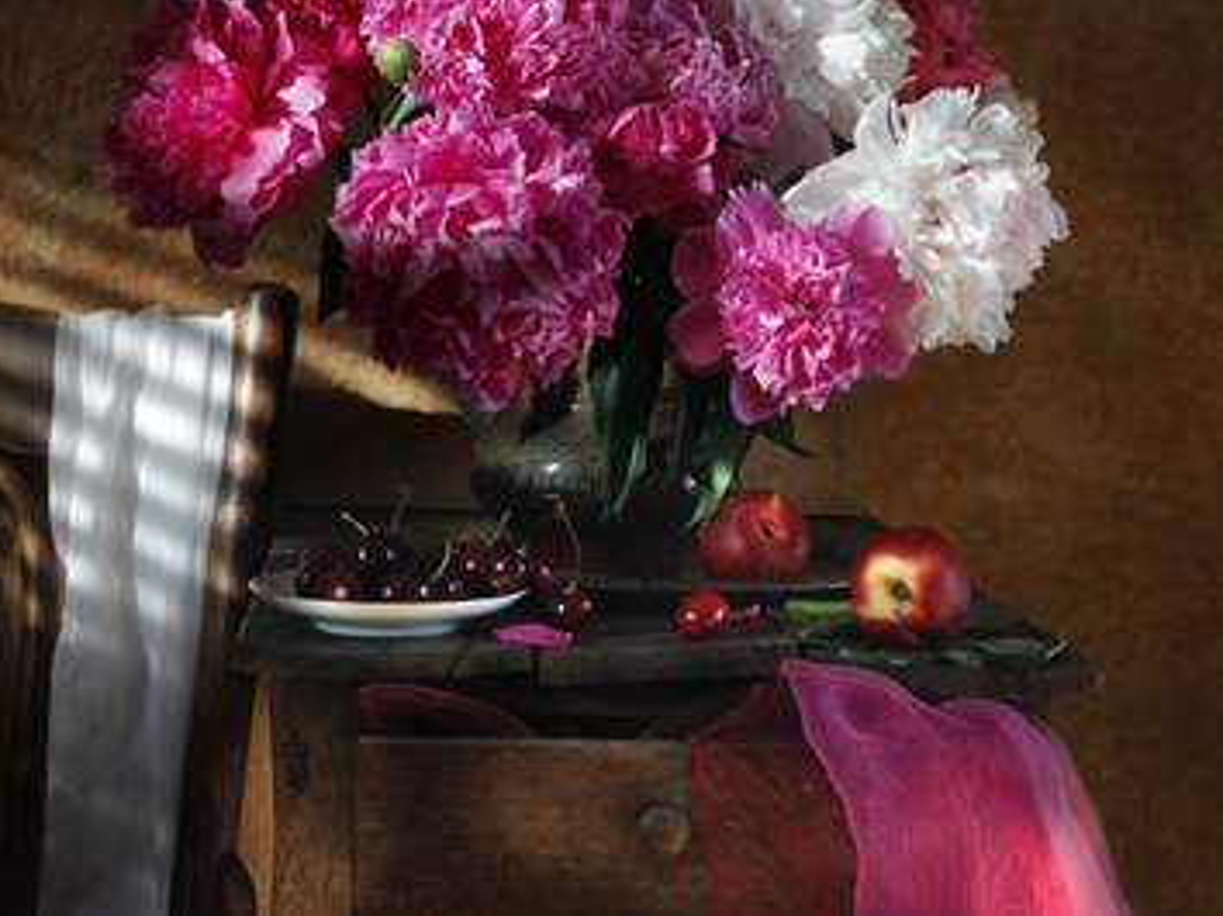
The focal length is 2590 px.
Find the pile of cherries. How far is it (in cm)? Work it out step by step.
Position in the image: (437, 582)
Edge pixels: (298, 561), (589, 592)
Size in the image = √((589 - 298)² + (592 - 561)²) = 293 px
True size ≈ 16.9 cm
Depth = focal length · true size / size in the image = 2590 · 16.9 / 293 = 149.4 cm
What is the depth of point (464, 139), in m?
1.387
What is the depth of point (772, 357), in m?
1.428
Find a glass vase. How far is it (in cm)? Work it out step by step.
Position in the image: (571, 478)
Edge pixels: (485, 430), (685, 551)
Size in the image = √((685 - 485)² + (551 - 430)²) = 234 px
True size ≈ 14.7 cm
Depth = focal length · true size / size in the image = 2590 · 14.7 / 234 = 162.7 cm
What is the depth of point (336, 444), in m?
1.992
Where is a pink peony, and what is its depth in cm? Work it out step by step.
Position in the image: (478, 250)
Edge pixels: (381, 136), (571, 361)
Size in the image = √((571 - 381)² + (361 - 136)²) = 294 px
True size ≈ 16.0 cm
Depth = focal length · true size / size in the image = 2590 · 16.0 / 294 = 141.0 cm
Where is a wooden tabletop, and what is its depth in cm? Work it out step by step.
Position in the image: (637, 634)
Edge pixels: (250, 620), (1100, 675)
Size in the image = √((1100 - 250)² + (675 - 620)²) = 852 px
True size ≈ 47.8 cm
Depth = focal length · true size / size in the image = 2590 · 47.8 / 852 = 145.3 cm
